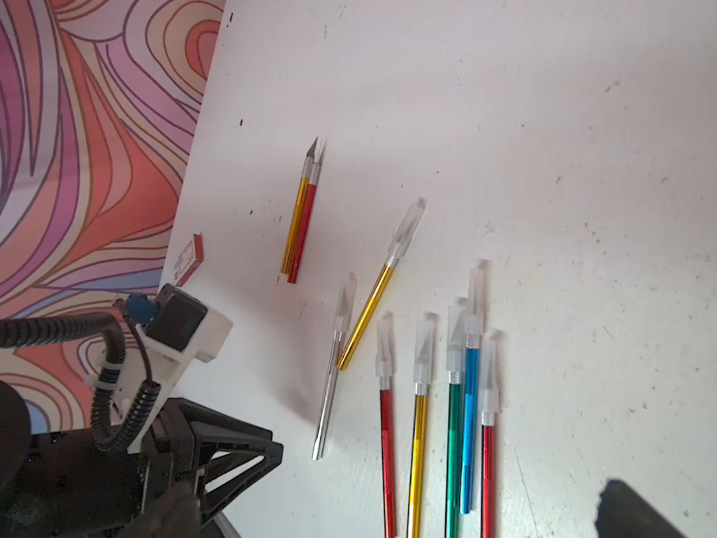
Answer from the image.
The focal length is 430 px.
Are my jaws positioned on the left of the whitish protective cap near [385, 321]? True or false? False
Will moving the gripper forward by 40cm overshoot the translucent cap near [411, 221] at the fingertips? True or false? True
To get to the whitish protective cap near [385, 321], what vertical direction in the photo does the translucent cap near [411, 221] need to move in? Down
